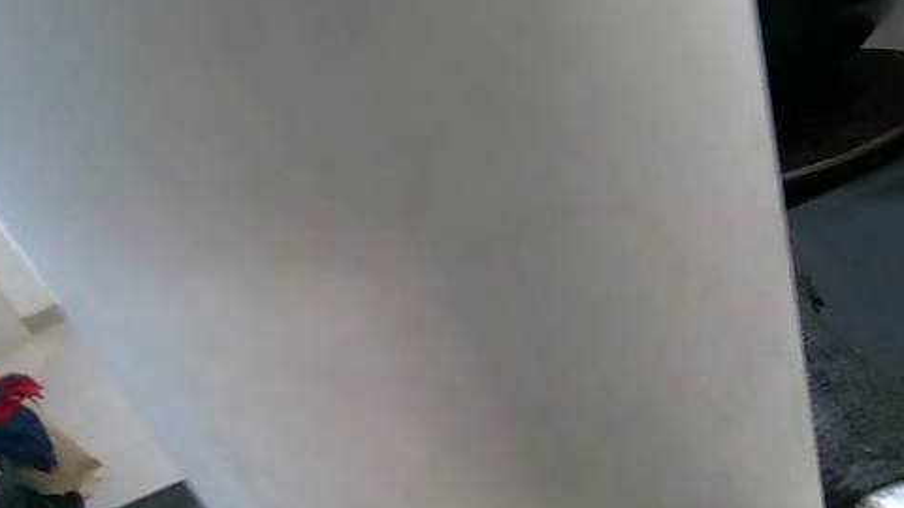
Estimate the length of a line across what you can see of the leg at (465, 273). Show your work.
Physical size ~ 5.5 cm
Edge pixels: (76, 326), (785, 231)
Apparent size = sqrt((785 - 76)**2 + (326 - 231)**2) = 715 px
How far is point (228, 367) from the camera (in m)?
0.053
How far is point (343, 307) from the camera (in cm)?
5.0
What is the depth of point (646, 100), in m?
0.050
